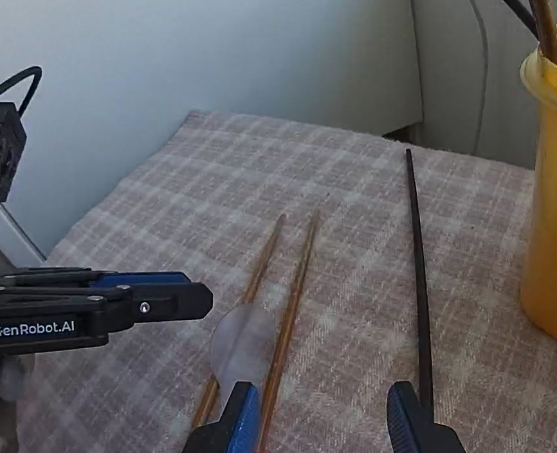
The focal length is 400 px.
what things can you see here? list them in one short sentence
there are two brown sticks, a long black stick, a yellow container with sticks in it, and black robot parts around a checkered cloth.
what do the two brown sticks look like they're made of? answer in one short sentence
they look like they're made of wood.
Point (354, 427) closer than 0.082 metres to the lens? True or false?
false
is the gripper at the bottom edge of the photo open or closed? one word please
open
